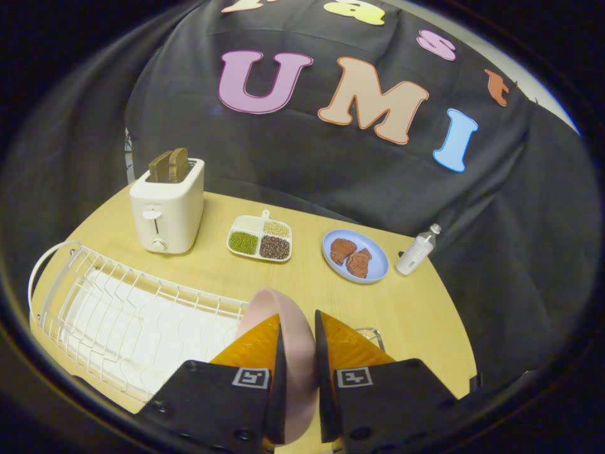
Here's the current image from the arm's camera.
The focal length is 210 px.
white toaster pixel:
[167, 212]
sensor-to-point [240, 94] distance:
55.5 cm
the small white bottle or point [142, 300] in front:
Point [142, 300]
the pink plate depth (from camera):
8.6 cm
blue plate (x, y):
[355, 255]
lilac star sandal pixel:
No lilac star sandal in this image
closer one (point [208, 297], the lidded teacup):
Lidded teacup not visible
